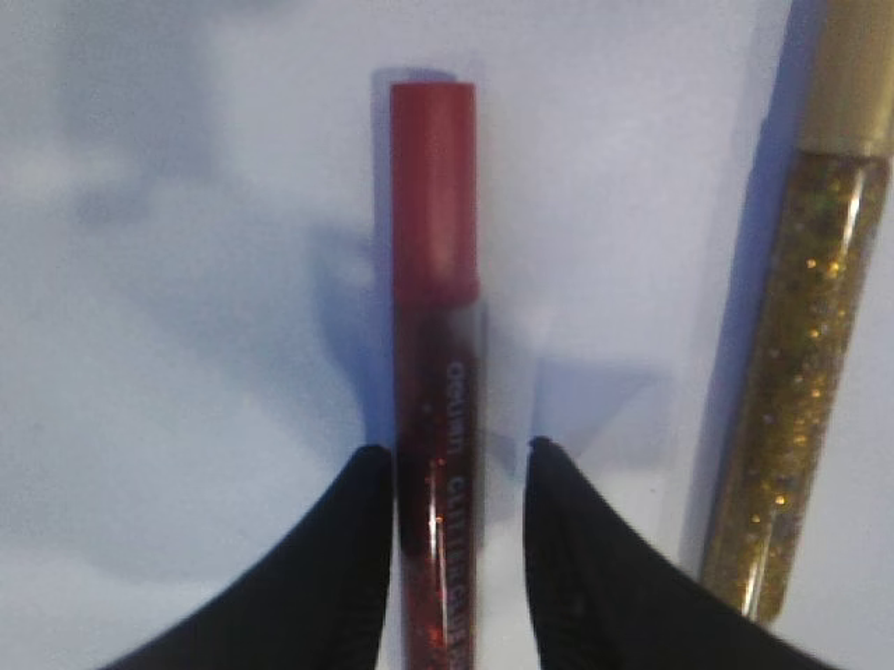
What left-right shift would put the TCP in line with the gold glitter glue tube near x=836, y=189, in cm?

right by 5.6

